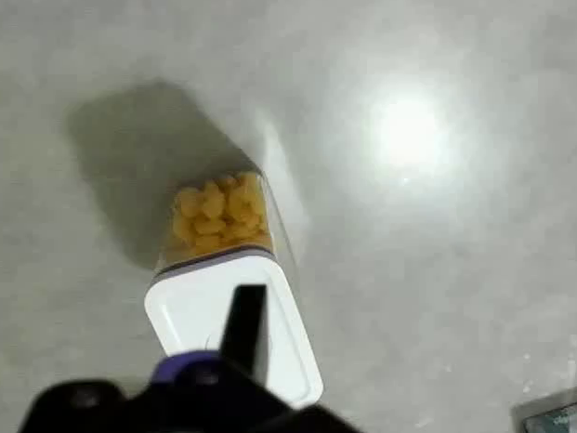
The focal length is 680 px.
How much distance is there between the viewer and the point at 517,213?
674mm

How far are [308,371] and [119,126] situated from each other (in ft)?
0.868

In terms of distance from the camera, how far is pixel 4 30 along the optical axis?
0.555m

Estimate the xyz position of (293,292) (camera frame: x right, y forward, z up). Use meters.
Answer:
(0.004, 0.513, -0.057)

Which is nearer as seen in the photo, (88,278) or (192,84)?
(192,84)

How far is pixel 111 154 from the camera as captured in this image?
24.20 inches

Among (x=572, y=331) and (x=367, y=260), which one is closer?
(x=367, y=260)

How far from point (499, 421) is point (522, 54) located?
46.9 cm

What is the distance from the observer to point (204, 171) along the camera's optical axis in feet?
2.062

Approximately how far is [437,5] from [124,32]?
256 millimetres

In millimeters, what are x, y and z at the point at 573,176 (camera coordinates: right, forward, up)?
(280, 655, 40)

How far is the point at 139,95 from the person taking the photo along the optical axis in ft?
1.929

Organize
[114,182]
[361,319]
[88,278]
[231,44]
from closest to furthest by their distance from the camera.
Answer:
[231,44], [114,182], [88,278], [361,319]

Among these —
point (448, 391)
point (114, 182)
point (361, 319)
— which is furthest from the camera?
point (448, 391)

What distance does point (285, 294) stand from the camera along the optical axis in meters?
0.501

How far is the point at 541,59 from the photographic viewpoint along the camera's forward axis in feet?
1.942

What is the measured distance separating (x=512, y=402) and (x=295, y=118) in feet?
1.522

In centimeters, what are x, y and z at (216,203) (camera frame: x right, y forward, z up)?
(-6.1, 58.7, 1.0)

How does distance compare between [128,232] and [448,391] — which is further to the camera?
[448,391]

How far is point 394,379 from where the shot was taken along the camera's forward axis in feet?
2.560

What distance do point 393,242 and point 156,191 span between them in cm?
23.6

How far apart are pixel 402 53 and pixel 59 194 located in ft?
1.088

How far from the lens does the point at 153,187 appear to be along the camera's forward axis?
2.082 ft
